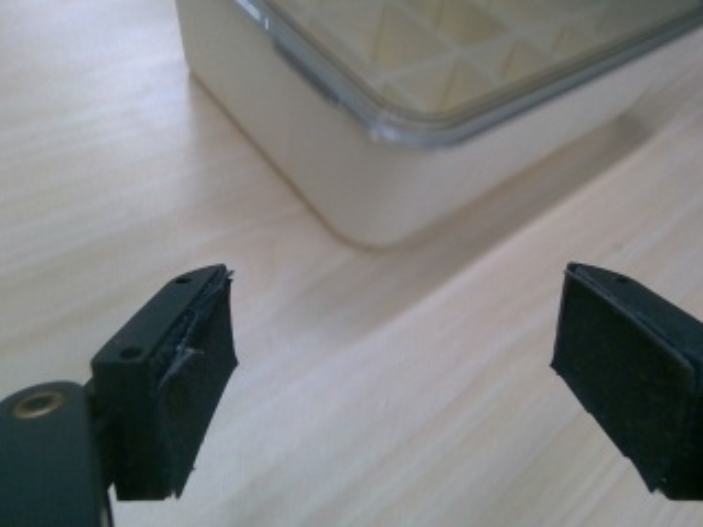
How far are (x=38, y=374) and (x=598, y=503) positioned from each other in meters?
0.225

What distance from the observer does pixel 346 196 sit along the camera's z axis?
21.4 centimetres

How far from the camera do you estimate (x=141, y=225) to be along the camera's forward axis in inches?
8.73

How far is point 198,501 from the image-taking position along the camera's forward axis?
0.164m

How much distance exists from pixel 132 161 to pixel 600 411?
0.771ft

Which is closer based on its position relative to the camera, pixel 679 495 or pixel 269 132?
pixel 679 495

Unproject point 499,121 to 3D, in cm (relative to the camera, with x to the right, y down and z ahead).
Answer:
(6.0, -5.7, 19.2)

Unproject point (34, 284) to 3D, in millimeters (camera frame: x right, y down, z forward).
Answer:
(-132, 9, 196)

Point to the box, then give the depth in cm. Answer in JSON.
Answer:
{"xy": [365, 185], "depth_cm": 20.2}

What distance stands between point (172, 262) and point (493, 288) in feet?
0.510

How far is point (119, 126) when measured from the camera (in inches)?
10.00

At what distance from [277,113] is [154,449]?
0.602 feet

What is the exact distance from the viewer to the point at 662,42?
25.5 cm

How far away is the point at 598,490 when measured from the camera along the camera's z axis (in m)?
0.194

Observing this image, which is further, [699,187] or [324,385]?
[699,187]

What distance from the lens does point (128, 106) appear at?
10.39 inches

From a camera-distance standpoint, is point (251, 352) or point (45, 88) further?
point (45, 88)

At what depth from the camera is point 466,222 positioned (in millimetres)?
263
